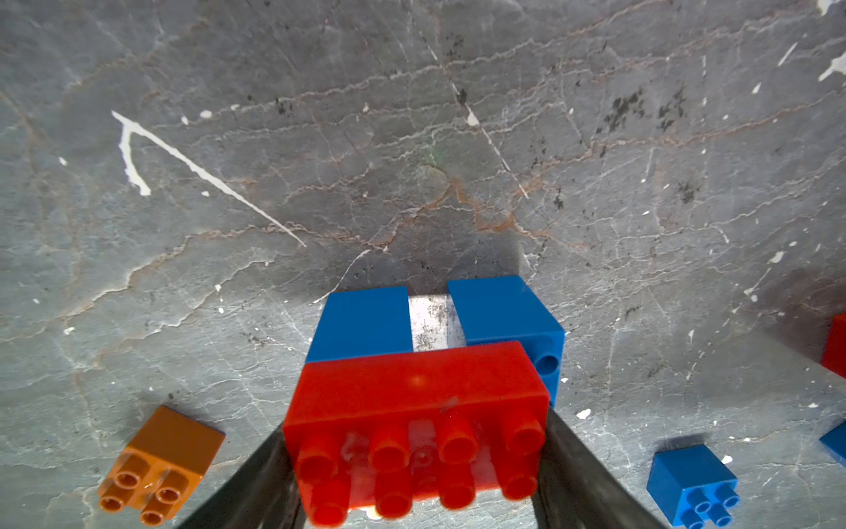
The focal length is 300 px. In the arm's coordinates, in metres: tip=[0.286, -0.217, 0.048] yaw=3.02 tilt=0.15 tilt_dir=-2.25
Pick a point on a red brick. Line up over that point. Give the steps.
Red brick: at (412, 384)
Where the gripper would land: (422, 423)
Offset right in the picture ≈ -0.004 m
Offset up in the picture ≈ 0.025 m
Picture right, in the arm's axes = (cos(yaw), sin(yaw)) = (cos(3.02), sin(3.02)) = (-0.993, 0.121)
Picture up, in the arm's axes = (-sin(yaw), cos(yaw)) = (-0.121, -0.993)
Move = offset right · picture right + offset up · picture up = -0.004 · (-0.993, 0.121) + 0.025 · (-0.121, -0.993) = (0.001, -0.025) m
Target = tip + move = (0.286, -0.217) + (0.001, -0.025) = (0.287, -0.242) m
Length of the move = √(0.001² + (-0.025)²) = 0.025 m
Lined up to begin with (within 0.02 m)? 0.025 ≥ 0.02, so no
